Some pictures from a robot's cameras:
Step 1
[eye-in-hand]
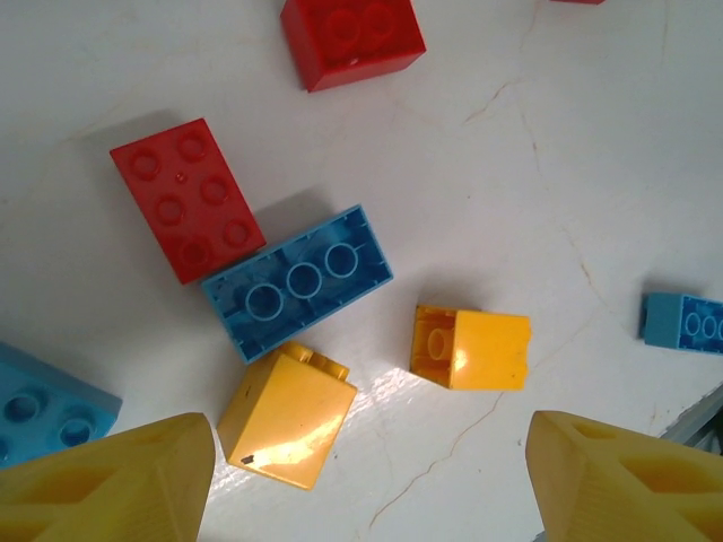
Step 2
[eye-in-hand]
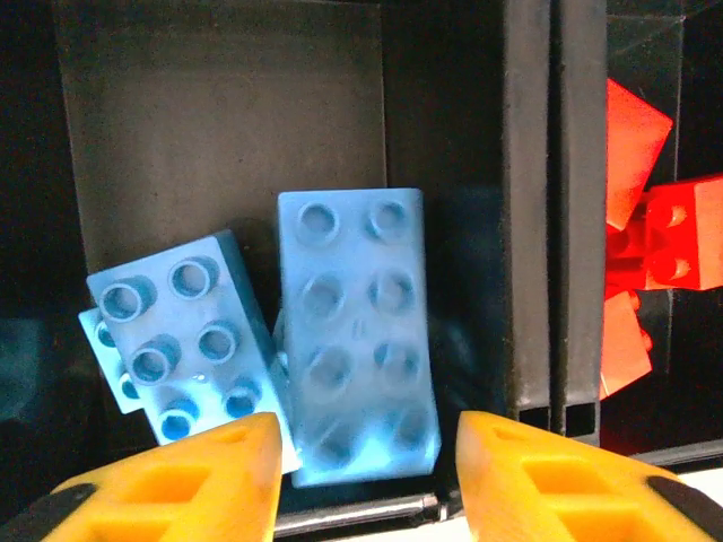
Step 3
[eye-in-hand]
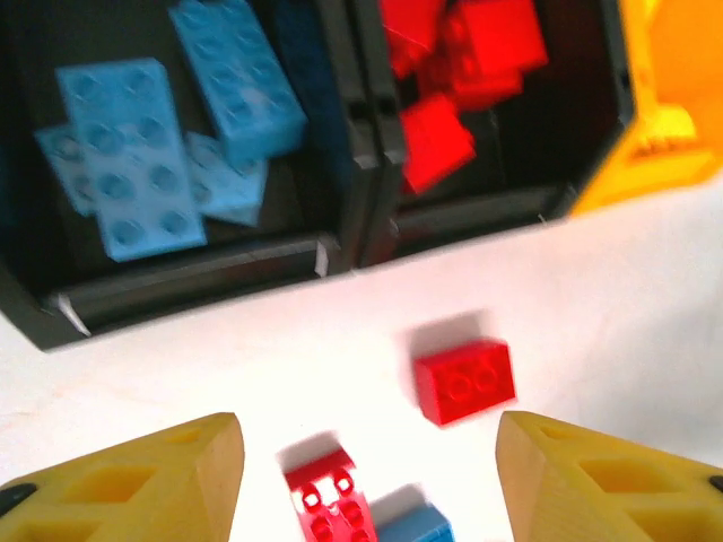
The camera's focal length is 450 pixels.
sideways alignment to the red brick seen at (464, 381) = Right by 5.0 cm.
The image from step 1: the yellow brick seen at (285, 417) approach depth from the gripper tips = 4.2 cm.
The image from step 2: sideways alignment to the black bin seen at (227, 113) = Left by 4.5 cm.
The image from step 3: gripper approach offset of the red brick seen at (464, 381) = 11.0 cm.
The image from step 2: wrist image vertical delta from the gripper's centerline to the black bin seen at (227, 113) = Up by 5.6 cm.
